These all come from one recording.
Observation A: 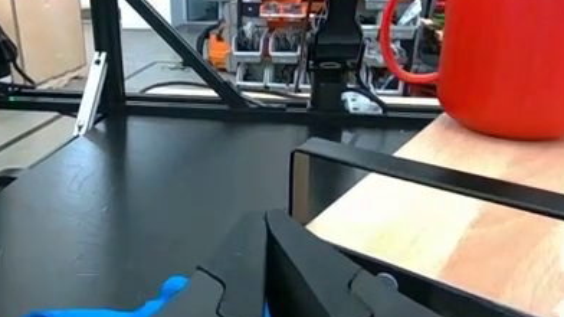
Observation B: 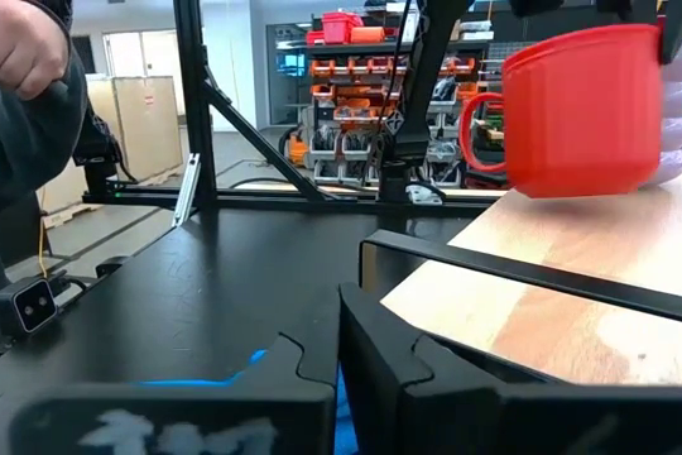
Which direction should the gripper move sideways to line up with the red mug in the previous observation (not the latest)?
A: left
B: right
B
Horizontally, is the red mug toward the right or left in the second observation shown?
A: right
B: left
A
